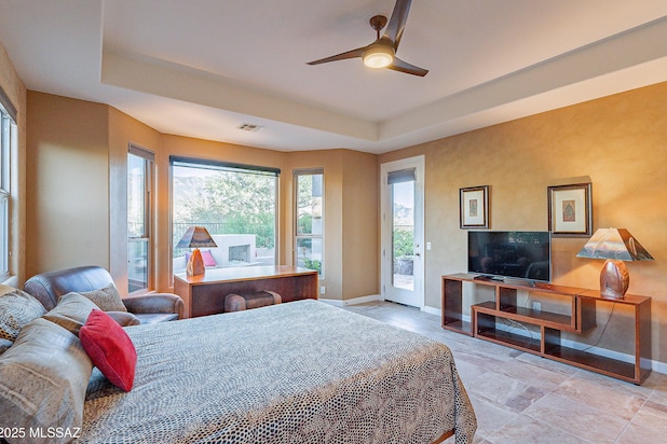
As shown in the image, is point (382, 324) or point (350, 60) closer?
point (382, 324)

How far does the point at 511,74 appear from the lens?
3359 millimetres

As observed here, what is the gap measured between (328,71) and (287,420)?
311cm

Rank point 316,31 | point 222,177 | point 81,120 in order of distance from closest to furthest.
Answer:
point 316,31 < point 81,120 < point 222,177

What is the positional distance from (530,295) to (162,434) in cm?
397

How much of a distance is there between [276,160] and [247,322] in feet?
12.2

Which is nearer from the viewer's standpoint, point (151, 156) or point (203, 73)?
point (203, 73)

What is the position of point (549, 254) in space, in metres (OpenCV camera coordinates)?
(2.28, 0.35, 3.38)

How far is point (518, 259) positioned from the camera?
3.64 m

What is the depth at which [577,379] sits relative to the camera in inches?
110

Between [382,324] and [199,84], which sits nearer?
[382,324]

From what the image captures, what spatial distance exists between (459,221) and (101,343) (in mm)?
4263

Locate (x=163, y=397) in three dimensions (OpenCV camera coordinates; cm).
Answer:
(-68, 70, 126)

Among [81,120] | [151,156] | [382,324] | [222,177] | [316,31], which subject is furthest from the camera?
[222,177]

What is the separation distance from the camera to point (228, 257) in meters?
5.09

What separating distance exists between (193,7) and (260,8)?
1.59 feet

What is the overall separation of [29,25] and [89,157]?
4.70 feet

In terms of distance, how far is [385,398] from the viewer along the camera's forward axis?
1.48 metres

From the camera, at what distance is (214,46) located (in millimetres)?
2835

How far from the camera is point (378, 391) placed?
1.46m

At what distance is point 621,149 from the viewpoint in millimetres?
3153

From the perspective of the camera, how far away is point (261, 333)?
200cm

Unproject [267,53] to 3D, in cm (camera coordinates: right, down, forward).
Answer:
(-61, -155, 294)
